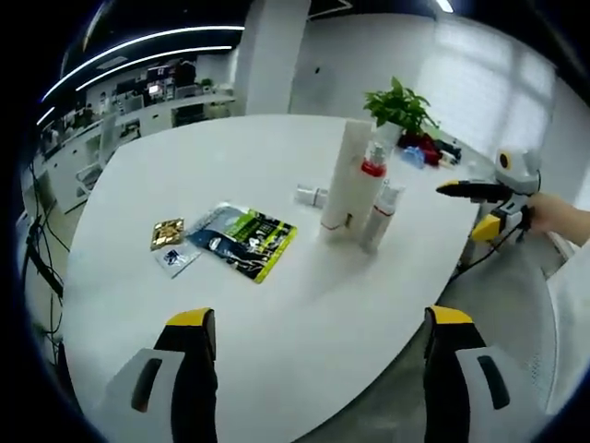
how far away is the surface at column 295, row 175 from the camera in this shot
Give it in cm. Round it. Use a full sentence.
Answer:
In this image, the depth of the surface at column 295, row 175 is roughly 46 cm.
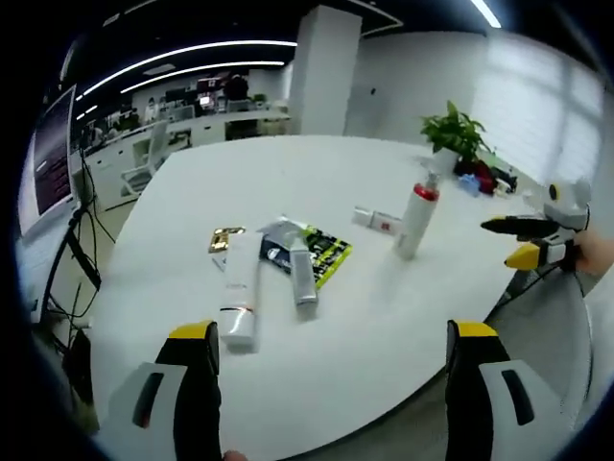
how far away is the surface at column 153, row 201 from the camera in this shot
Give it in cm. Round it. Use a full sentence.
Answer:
In this image, the depth of the surface at column 153, row 201 is roughly 40 cm.
